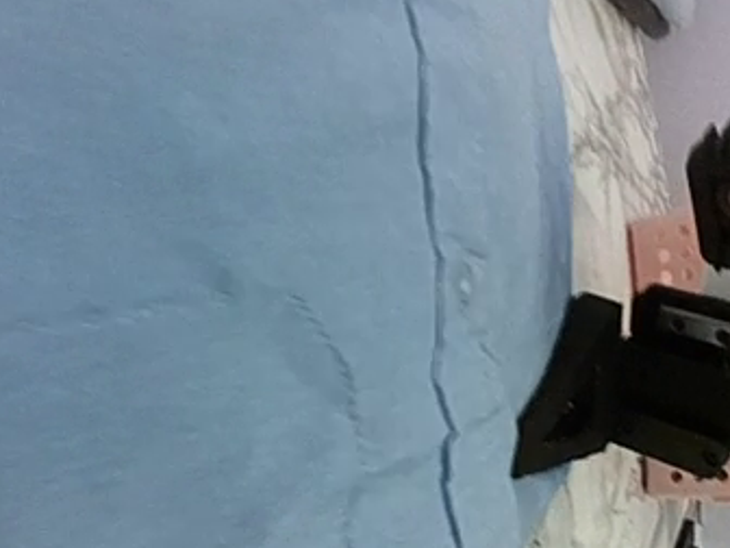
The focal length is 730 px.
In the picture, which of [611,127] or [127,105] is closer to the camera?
[127,105]

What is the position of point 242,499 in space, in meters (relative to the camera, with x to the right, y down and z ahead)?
(-0.023, 0.041, 0.129)

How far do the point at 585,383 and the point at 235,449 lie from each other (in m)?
0.18

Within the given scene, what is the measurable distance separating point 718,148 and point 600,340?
0.09 metres

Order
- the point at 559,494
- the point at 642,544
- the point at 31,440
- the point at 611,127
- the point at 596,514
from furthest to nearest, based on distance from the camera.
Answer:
the point at 611,127 → the point at 642,544 → the point at 596,514 → the point at 559,494 → the point at 31,440

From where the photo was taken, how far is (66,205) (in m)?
0.10

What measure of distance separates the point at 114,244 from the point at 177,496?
0.04 meters

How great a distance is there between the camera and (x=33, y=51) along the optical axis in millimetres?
98

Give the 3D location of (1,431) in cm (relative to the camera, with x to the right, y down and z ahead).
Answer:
(-5.1, 2.1, 9.2)

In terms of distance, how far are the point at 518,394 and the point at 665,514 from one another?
37.4 cm

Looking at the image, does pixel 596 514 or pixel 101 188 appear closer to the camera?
pixel 101 188

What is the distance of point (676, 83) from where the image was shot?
2.381 feet

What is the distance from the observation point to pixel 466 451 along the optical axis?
0.664 ft

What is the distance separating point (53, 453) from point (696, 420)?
25.0cm

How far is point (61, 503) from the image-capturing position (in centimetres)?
9.9

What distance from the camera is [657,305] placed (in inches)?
11.08

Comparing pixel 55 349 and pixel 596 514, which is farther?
pixel 596 514

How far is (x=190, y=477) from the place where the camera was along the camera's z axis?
0.12 metres

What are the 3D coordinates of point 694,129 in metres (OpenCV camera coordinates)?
(0.350, -0.157, 0.721)

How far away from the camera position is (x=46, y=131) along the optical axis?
101 mm

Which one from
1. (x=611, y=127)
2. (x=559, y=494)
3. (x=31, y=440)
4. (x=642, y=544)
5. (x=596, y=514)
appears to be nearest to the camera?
(x=31, y=440)

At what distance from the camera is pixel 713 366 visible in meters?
0.26

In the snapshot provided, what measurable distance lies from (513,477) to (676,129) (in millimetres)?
610
